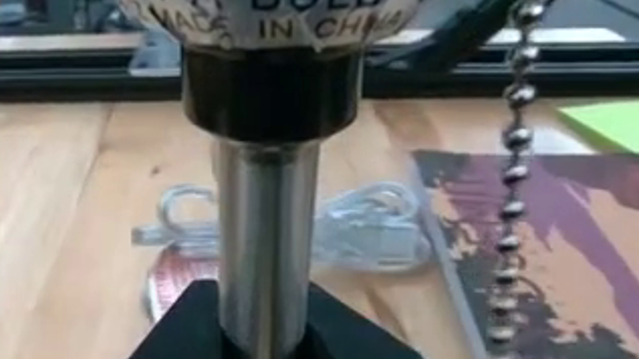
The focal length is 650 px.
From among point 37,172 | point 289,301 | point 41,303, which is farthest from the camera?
point 37,172

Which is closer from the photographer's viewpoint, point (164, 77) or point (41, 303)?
point (41, 303)

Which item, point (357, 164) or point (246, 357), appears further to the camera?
point (357, 164)

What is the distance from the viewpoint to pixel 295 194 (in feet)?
0.246

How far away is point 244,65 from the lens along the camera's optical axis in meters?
0.067

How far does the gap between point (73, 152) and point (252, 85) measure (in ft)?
1.180

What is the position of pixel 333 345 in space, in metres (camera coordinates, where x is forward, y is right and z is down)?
(0.081, 0.001, 0.020)

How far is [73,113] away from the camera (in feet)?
1.461

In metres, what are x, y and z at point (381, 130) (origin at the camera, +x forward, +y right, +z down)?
(0.454, 0.039, -0.033)

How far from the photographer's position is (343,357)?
77 mm

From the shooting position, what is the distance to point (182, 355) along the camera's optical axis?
0.074 m

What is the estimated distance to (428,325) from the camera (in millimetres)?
277

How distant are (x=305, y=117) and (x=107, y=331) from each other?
0.713ft

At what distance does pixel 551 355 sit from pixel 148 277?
0.544 feet

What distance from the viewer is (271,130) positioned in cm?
6.9

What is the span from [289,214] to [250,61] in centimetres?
1.9

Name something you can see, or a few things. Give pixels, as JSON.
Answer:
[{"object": "bead chain", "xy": [519, 138]}, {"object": "coiled cable", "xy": [359, 218]}]

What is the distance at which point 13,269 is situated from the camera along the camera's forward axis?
287mm
